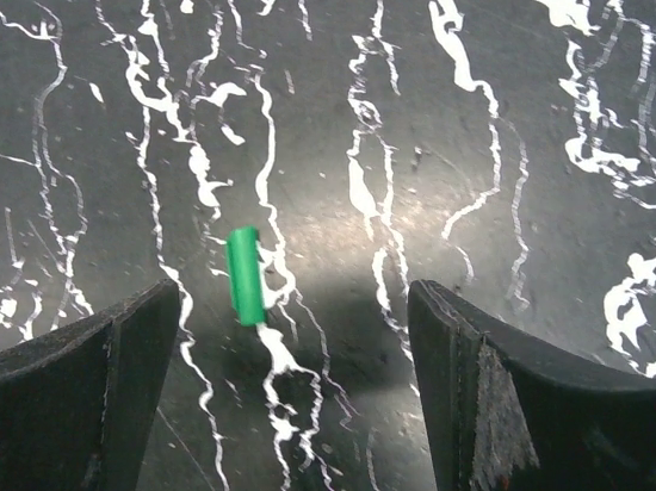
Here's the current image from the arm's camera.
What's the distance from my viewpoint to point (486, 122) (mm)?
211

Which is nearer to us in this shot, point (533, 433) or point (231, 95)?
point (533, 433)

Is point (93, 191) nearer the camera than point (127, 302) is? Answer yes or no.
no

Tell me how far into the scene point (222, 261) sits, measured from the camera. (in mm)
209

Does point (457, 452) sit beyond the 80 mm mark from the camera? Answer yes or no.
yes

